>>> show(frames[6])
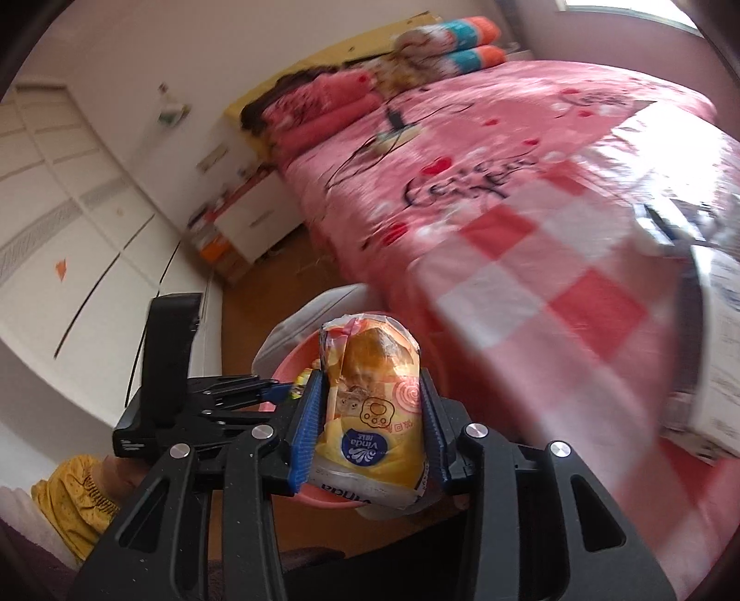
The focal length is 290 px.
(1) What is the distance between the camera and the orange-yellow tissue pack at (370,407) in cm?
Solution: Relative to the camera, the orange-yellow tissue pack at (370,407) sits at a depth of 10.2cm.
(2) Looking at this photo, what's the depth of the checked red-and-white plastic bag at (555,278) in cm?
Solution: Measured from the camera, the checked red-and-white plastic bag at (555,278) is 16.5cm away.
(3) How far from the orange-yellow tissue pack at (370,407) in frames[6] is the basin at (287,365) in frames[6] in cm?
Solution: The direct distance between the basin at (287,365) in frames[6] and the orange-yellow tissue pack at (370,407) in frames[6] works out to 25.0cm.
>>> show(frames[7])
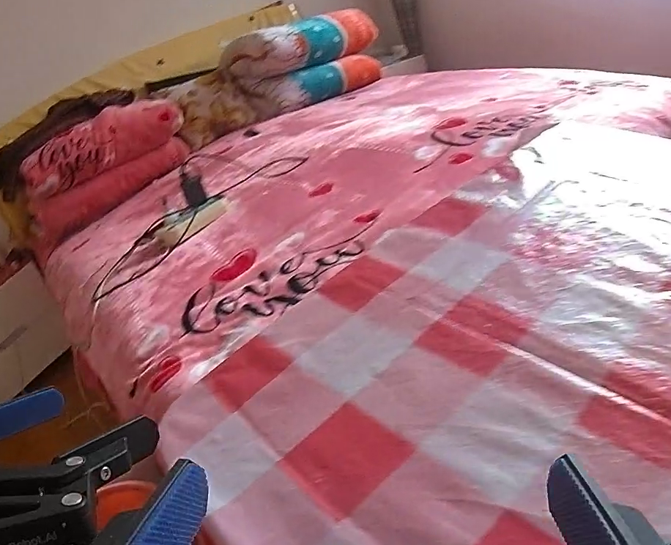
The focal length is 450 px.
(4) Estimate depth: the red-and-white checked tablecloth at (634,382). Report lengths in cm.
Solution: From where the picture was taken, the red-and-white checked tablecloth at (634,382) is about 19.2cm away.
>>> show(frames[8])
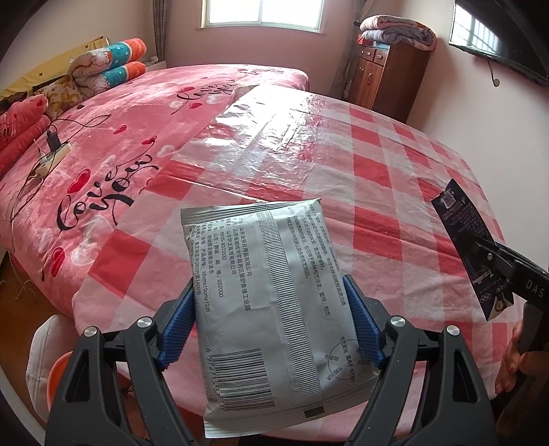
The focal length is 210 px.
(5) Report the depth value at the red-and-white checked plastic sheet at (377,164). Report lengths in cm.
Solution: The distance between the camera and the red-and-white checked plastic sheet at (377,164) comes out to 27.0cm.
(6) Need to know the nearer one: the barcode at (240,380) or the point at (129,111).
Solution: Comparing the barcode at (240,380) and the point at (129,111), the smaller distance from the camera belongs to the barcode at (240,380).
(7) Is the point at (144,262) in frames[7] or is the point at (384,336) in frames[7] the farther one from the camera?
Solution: Given the point at (144,262) in frames[7] and the point at (384,336) in frames[7], the farther one from the lens is the point at (144,262) in frames[7].
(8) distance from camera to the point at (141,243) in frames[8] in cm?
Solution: The z-distance from the camera to the point at (141,243) in frames[8] is 16.2cm.
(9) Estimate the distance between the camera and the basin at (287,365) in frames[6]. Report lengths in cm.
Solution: In camera coordinates, the basin at (287,365) in frames[6] has a depth of 32.8cm.
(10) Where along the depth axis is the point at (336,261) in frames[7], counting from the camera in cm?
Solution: Seen from the camera, the point at (336,261) in frames[7] lies at a depth of 59.4cm.
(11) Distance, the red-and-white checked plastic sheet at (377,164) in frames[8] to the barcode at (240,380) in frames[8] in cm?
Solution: distance from the red-and-white checked plastic sheet at (377,164) in frames[8] to the barcode at (240,380) in frames[8] is roughly 30.2cm
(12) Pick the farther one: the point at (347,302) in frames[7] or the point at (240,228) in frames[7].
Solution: For the point at (347,302) in frames[7] versus the point at (240,228) in frames[7], the deeper object is the point at (240,228) in frames[7].
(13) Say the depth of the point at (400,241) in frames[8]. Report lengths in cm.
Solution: The camera sees the point at (400,241) in frames[8] at a depth of 18.9cm.
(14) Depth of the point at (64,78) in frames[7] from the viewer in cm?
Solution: The distance between the camera and the point at (64,78) in frames[7] comes out to 172.8cm.
